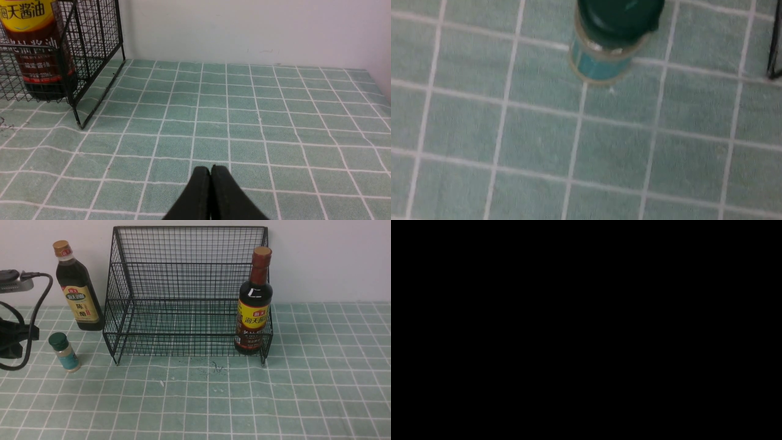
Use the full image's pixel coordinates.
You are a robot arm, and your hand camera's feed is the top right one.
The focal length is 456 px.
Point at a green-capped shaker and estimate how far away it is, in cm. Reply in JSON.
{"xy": [614, 22], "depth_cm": 18.7}
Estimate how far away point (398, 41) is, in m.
0.290
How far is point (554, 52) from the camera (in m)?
0.291
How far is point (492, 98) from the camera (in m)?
0.289
